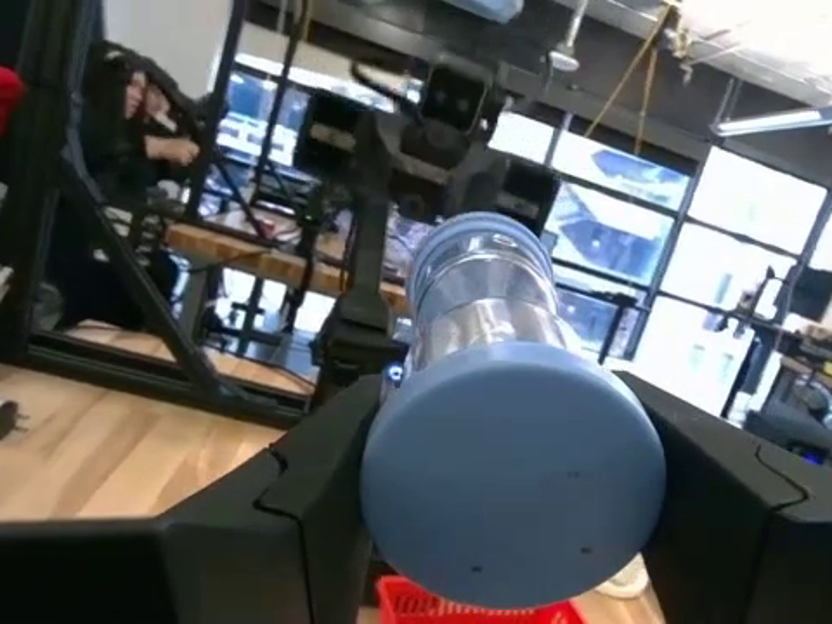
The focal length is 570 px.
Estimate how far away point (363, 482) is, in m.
0.078
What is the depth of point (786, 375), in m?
3.492
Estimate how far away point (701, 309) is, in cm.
467.0
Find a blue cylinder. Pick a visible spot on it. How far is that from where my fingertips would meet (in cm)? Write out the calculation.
Where the fingertips would meet: at (507, 403), depth ≈ 10.9 cm
Blue cylinder: at (512, 477), depth ≈ 7.8 cm
Ahead = object depth - fingertip depth = 7.8 - 10.9 = -3.1 cm
Right of the fingertips ≈ -0.2 cm
Down from the fingertips ≈ 0.5 cm
Total distance = sqrt(ahead^2 + right^2 + down^2) = sqrt((-3.1)^2 + (-0.2)^2 + 0.5^2) = 3.1 cm
